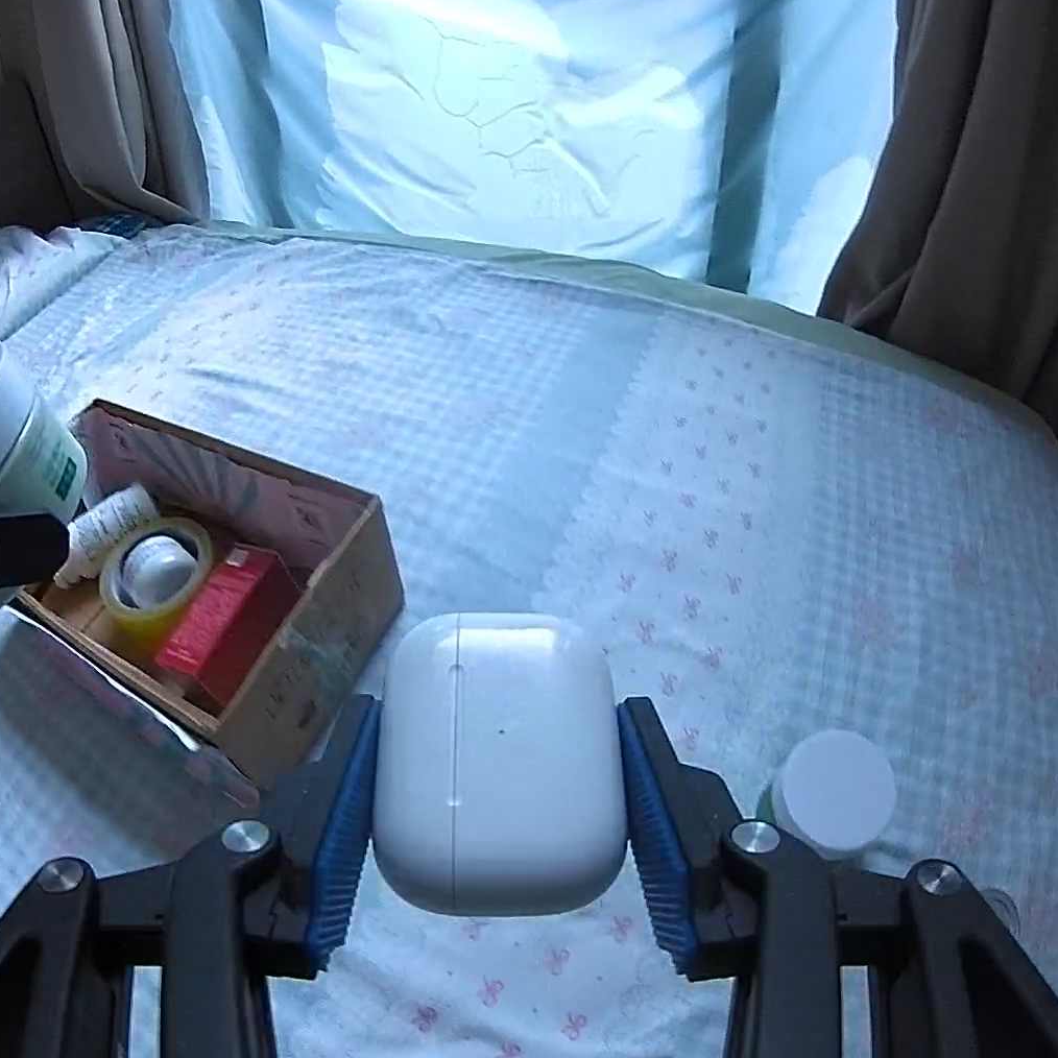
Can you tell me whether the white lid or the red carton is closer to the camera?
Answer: Closer: the white lid
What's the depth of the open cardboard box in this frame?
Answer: Close to 0.311 meters.
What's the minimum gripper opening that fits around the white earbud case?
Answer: Just about 0.040 meters.
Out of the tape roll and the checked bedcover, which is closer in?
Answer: The nearer one is the tape roll.
